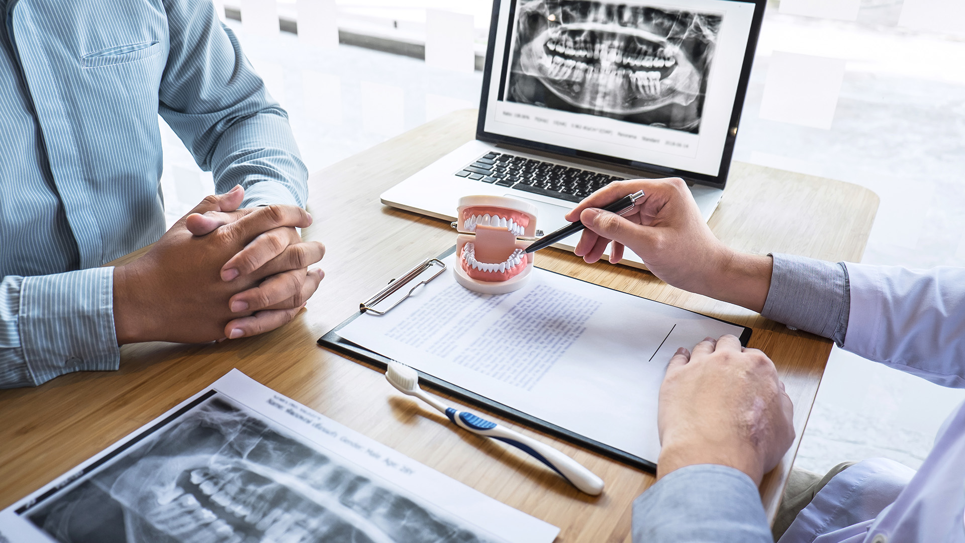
depth of the white paper document at pixel 545,351 Answer: About 0.646 metres from the camera.
For my depth test, please say which of point 716,85 and the toothbrush at pixel 497,432 is the farther object. Answer: Looks like point 716,85.
i need the depth for the laptop keyboard at pixel 537,176 Answer: 0.933 metres from the camera.
Is the clipboard at pixel 460,392 farther from the camera than point 748,280? (Y/N) Answer: N
Which is more close to camera, point 769,402 or point 132,140? Answer: That would be point 769,402.
Between the toothbrush at pixel 497,432 and the clipboard at pixel 460,392, what's the distance? Answer: Roughly 0.056 metres in a straight line.
